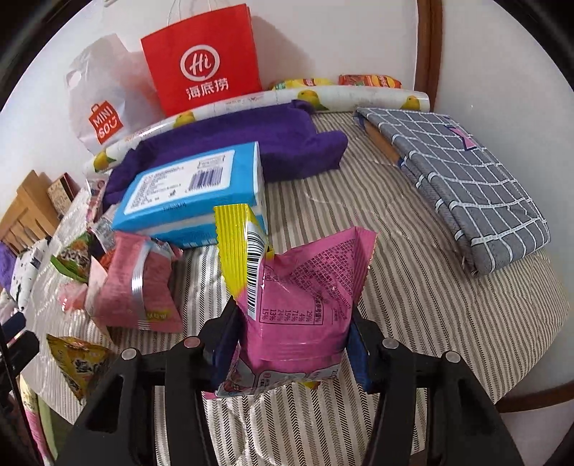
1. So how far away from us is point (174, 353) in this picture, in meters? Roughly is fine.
0.06
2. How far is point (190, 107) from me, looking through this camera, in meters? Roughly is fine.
0.39
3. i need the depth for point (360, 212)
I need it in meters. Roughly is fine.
0.22
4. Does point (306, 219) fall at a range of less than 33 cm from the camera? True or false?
True
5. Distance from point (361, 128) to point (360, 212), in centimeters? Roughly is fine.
23
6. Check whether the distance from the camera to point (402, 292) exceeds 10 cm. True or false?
True
